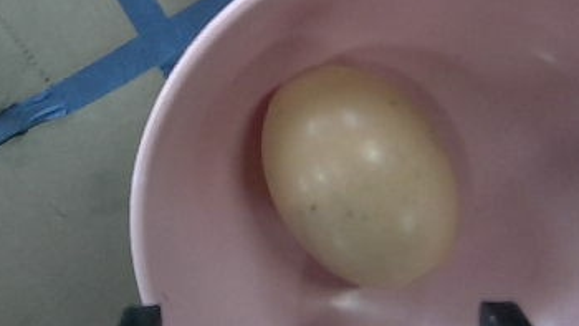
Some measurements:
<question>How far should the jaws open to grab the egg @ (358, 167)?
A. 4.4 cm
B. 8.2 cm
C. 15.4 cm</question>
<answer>A.</answer>
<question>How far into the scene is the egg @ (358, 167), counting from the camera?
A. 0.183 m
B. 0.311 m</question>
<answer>A.</answer>
